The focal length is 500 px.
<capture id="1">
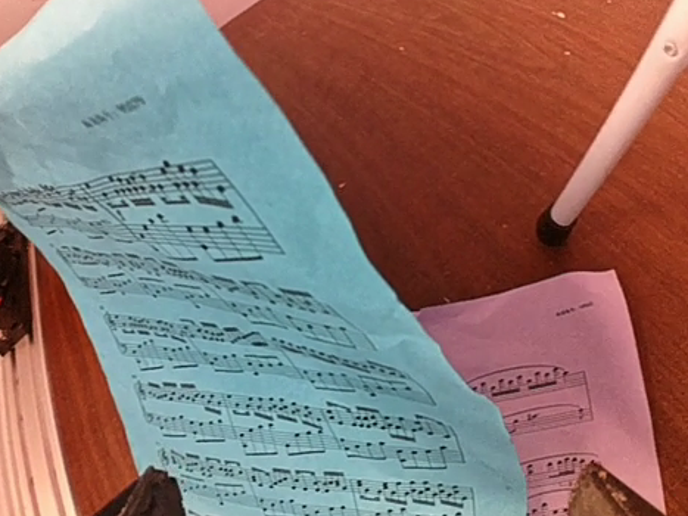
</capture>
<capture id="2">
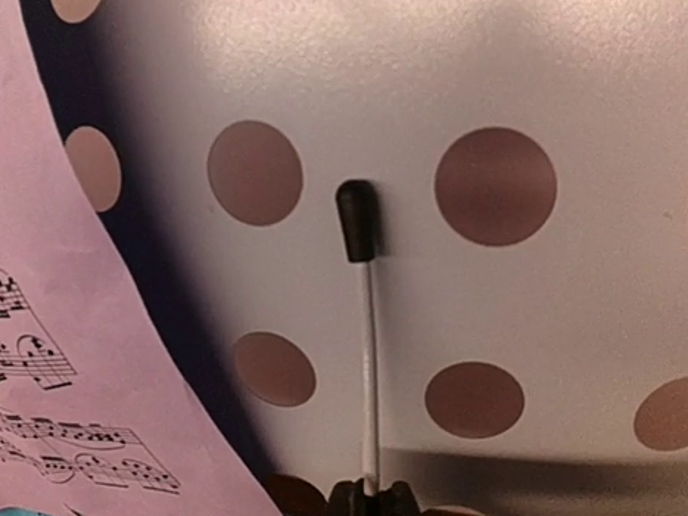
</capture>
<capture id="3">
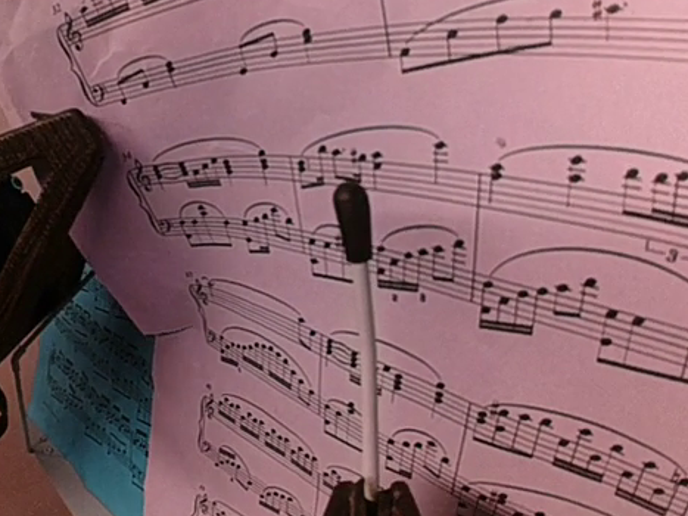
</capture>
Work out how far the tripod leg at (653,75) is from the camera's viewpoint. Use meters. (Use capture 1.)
0.128 meters.

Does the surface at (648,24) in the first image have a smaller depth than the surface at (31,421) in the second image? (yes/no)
No.

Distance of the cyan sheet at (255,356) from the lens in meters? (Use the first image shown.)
0.206 meters.

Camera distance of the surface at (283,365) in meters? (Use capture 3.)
0.132 meters.

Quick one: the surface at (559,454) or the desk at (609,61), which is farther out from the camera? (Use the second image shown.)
The surface at (559,454).

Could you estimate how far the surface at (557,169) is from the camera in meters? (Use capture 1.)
0.286 meters.

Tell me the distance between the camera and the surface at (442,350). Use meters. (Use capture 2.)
0.090 meters.

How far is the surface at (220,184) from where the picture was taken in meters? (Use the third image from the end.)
0.140 meters.

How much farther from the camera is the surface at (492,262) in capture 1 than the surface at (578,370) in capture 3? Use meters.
0.188 meters.

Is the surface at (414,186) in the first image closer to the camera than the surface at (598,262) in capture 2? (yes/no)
No.

